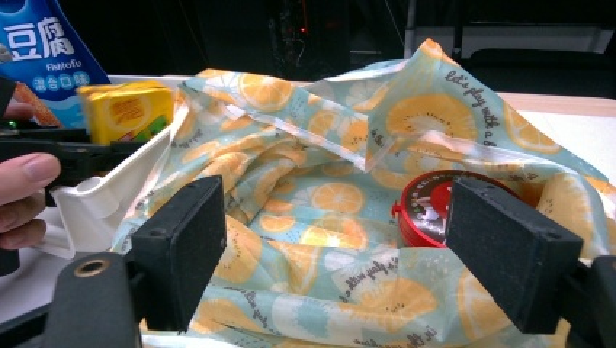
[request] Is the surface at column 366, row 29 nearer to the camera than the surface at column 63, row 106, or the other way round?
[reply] Of the surface at column 63, row 106 and the surface at column 366, row 29, the shallower in depth is the surface at column 63, row 106.
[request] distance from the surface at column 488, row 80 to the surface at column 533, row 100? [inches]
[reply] The estimated distance from the surface at column 533, row 100 to the surface at column 488, row 80 is 22.6in.
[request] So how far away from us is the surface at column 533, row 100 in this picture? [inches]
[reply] In camera coordinates, the surface at column 533, row 100 has a depth of 16.8in.
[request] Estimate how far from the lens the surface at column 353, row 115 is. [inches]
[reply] The depth of the surface at column 353, row 115 is 9.4in.
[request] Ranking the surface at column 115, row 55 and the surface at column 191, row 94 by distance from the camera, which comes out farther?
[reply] Out of the surface at column 115, row 55 and the surface at column 191, row 94, the one further from the camera is the surface at column 115, row 55.
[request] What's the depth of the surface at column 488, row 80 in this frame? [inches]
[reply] The camera sees the surface at column 488, row 80 at a depth of 36.4in.
